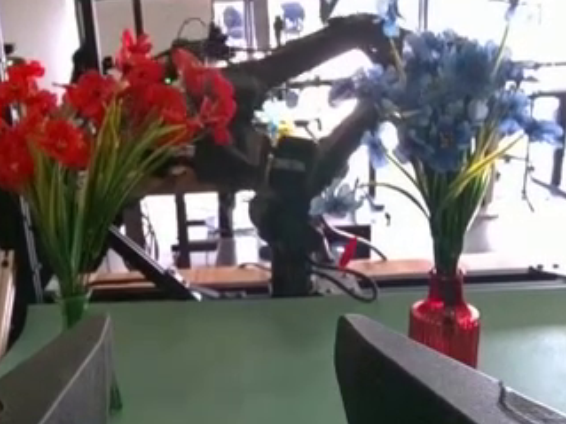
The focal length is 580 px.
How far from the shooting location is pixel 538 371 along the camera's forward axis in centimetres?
60.8

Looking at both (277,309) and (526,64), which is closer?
(526,64)

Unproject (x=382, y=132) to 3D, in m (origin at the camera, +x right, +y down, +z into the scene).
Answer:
(0.076, -0.063, 0.483)

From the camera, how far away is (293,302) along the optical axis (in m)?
0.76

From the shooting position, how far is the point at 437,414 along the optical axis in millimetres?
75

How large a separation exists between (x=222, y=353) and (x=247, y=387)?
7.8 centimetres

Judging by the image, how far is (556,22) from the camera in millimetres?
4827

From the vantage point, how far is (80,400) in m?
0.07

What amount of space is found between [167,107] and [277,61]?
0.26m

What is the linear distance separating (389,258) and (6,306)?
22.04 inches

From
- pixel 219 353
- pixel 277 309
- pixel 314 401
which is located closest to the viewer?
pixel 314 401

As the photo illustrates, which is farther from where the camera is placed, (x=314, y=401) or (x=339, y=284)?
(x=339, y=284)

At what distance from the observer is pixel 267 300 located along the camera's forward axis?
0.78 m

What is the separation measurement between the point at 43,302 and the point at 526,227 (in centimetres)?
348.4

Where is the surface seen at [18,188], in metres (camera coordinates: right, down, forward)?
(-0.214, -0.020, 0.440)

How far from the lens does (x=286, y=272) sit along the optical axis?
0.75 meters

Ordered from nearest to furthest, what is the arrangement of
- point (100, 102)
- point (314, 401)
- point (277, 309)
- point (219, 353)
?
1. point (100, 102)
2. point (314, 401)
3. point (219, 353)
4. point (277, 309)

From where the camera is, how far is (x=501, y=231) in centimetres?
368.5

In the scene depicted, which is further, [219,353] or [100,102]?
[219,353]

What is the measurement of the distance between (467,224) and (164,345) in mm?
363

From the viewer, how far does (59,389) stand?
0.224 feet

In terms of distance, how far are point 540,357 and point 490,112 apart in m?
0.33

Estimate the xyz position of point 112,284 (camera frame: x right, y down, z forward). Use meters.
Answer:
(-0.247, 0.105, 0.804)
